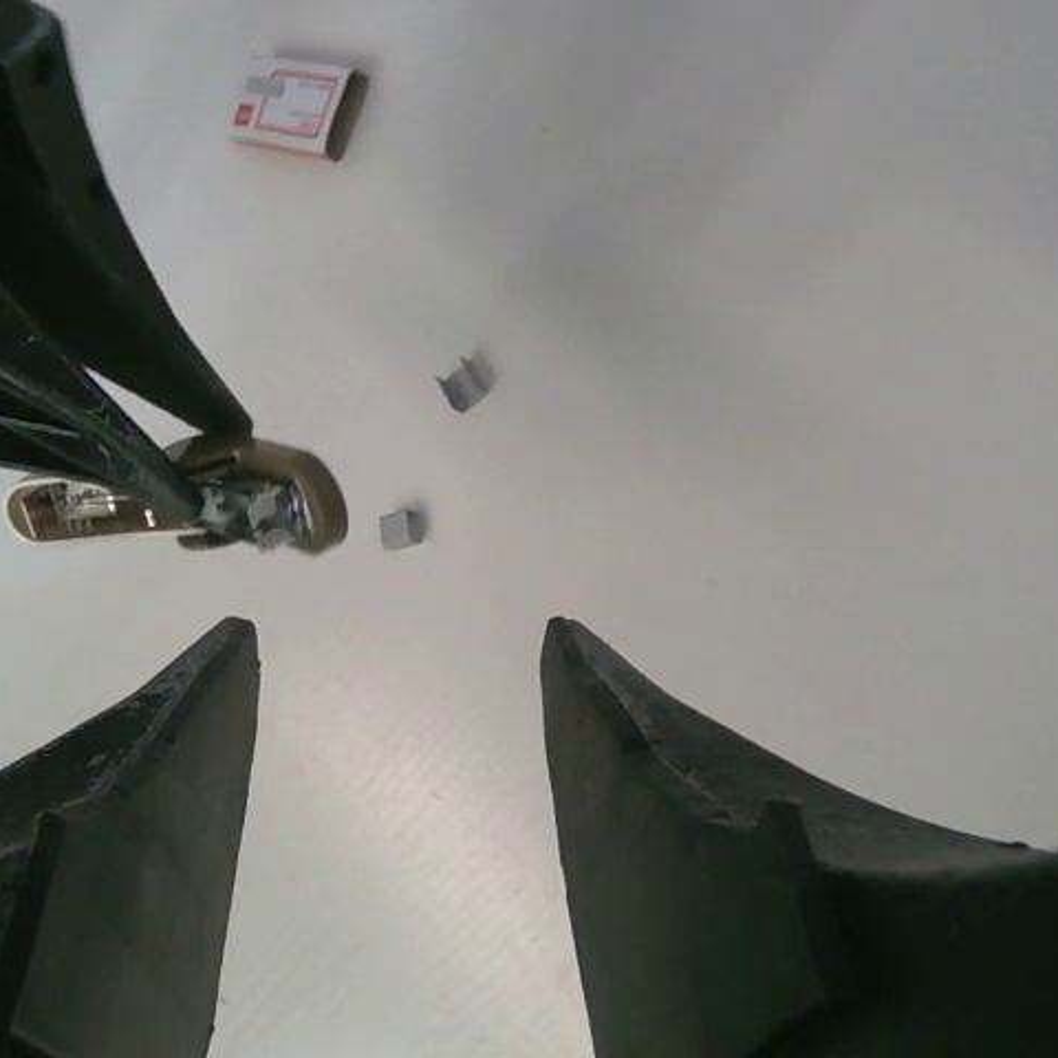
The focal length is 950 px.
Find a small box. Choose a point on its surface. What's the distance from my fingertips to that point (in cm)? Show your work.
Where the fingertips would meet: at (397, 639), depth ≈ 14.9 cm
Small box: at (294, 111), depth ≈ 41.6 cm
Ahead = object depth - fingertip depth = 41.6 - 14.9 = 26.7 cm
Right of the fingertips ≈ -4.9 cm
Down from the fingertips ≈ -20.2 cm
Straight-line distance = √(ahead² + right² + down²) = √(26.7² + (-4.9)² + (-20.2)²) = 33.8 cm
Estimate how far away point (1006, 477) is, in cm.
25.6
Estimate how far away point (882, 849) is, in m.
0.064
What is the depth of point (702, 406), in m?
0.306
